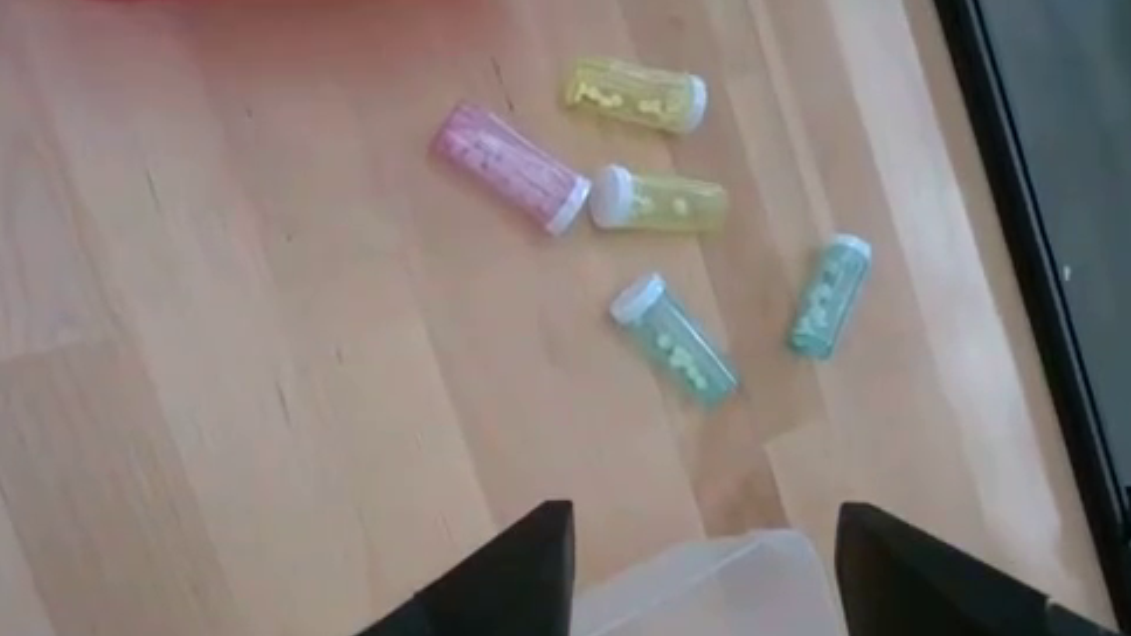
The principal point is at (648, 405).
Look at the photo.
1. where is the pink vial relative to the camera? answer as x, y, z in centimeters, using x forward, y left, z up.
(29.7, 6.6, 10.3)
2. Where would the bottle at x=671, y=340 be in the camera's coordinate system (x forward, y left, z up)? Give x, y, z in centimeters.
(33.0, -1.2, 2.7)
